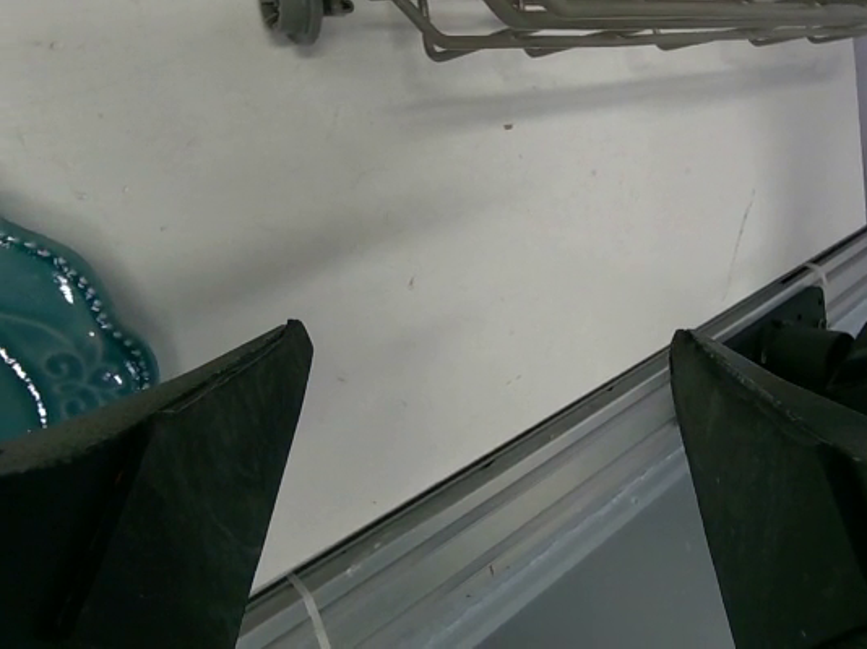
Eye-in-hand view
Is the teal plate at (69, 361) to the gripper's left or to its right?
Left, judging by the image.
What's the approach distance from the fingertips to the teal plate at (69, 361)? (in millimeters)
About 32mm.
